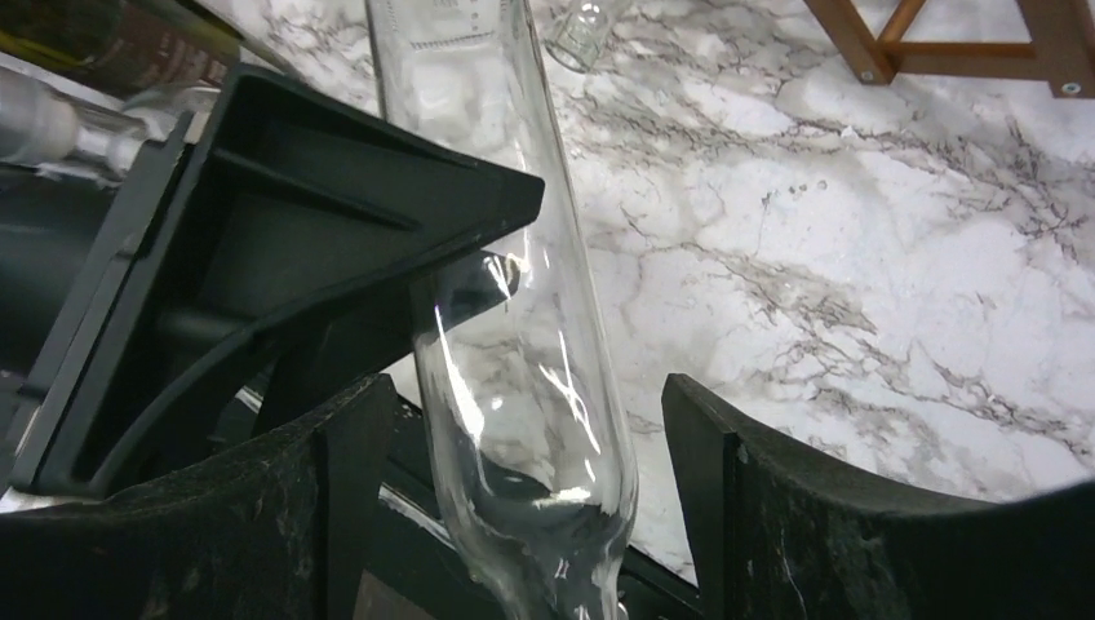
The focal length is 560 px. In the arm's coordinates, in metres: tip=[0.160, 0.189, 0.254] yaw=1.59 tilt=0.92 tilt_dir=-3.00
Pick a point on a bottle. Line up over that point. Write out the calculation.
Bottle: at (530, 439)
Going straight down, the gripper lands at: (534, 383)
Error right in the image ≈ 0.000 m
Error up in the image ≈ -0.015 m
Image right, in the arm's axes = (cos(yaw), sin(yaw)) = (cos(1.59), sin(1.59)) = (-0.019, 1.000)
Image up, in the arm's axes = (-sin(yaw), cos(yaw)) = (-1.000, -0.019)
Move = error right × image right + error up × image up = 0.000 × (-0.019, 1.000) + (-0.015) × (-1.000, -0.019) = (0.015, 0.000) m
Target = tip + move = (0.160, 0.189) + (0.015, 0.000) = (0.175, 0.189) m
Length of the move = √(0.015² + 0.000²) = 0.015 m
Lined up already (within 0.02 m)? 0.015 < 0.02, so yes
